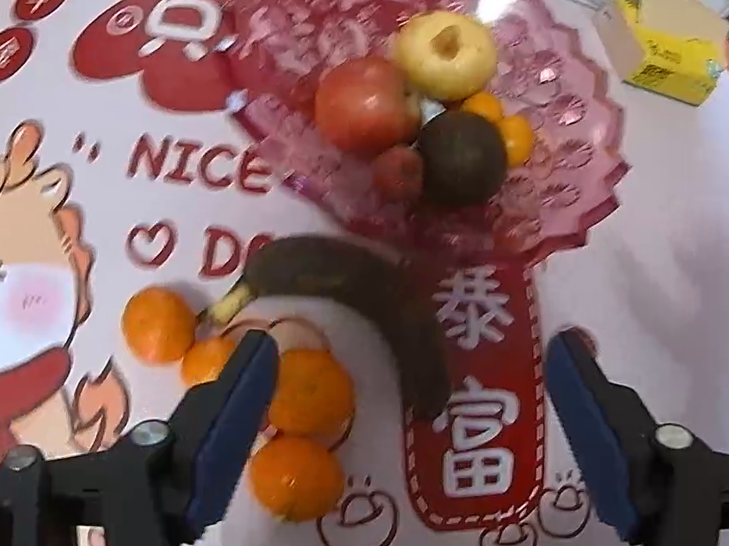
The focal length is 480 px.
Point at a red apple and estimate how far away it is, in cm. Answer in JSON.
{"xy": [360, 106], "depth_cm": 26.6}
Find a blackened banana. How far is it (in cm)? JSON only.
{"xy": [363, 293], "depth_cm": 24.9}
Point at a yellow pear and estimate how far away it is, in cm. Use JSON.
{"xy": [445, 55], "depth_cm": 31.3}
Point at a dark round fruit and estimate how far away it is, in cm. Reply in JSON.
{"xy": [460, 161], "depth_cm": 26.5}
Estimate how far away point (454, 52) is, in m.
0.311
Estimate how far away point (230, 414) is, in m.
0.086
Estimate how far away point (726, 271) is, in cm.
39.2
